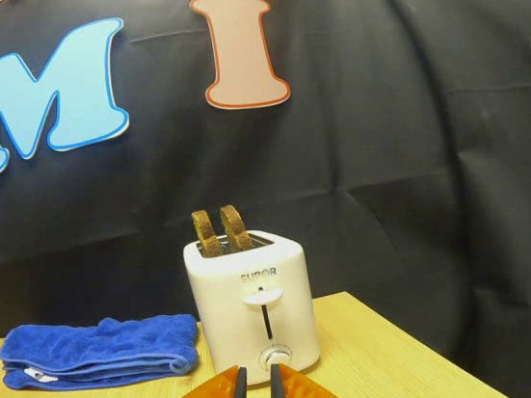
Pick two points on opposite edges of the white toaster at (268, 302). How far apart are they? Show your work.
Physical size ≈ 11.5 cm
Endpoints: (199, 318), (310, 294)
Size in pixels = √((310 - 199)² + (318 - 294)²) = 114 px
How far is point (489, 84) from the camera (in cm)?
32.2
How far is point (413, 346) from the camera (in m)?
0.307
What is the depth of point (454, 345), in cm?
44.7
